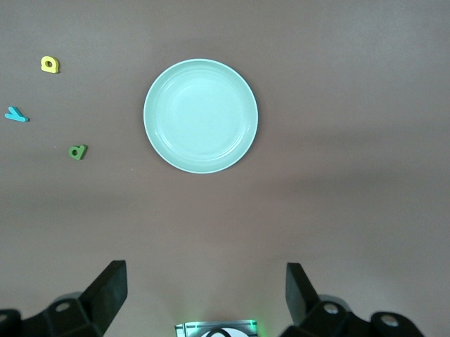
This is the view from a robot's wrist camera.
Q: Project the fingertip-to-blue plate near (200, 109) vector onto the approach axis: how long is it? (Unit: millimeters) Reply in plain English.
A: Approximately 341 mm.
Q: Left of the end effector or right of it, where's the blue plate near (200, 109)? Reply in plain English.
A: The blue plate near (200, 109)? left.
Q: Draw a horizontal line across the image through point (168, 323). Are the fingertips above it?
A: Yes.
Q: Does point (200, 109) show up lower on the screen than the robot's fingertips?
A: No.
